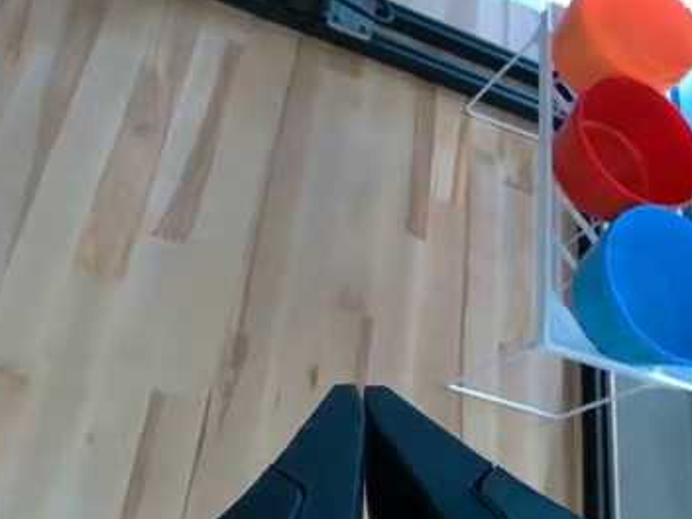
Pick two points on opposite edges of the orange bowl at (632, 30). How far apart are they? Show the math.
Physical span ≈ 11.2 cm
Edges: (567, 10), (683, 75)
Span in pixels = √((683 - 567)² + (75 - 10)²) = 133 px
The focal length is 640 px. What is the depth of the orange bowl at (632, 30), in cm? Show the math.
Distance from the camera = focal length · physical span / span in pixels = 640 · 11.2 / 133 = 53.9 cm
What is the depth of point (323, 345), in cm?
56.2
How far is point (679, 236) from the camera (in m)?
0.476
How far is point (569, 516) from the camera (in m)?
0.064
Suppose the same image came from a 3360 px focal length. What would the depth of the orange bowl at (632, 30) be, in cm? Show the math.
Distance from the camera = focal length · physical span / span in pixels = 3360 · 11.2 / 133 = 282.9 cm
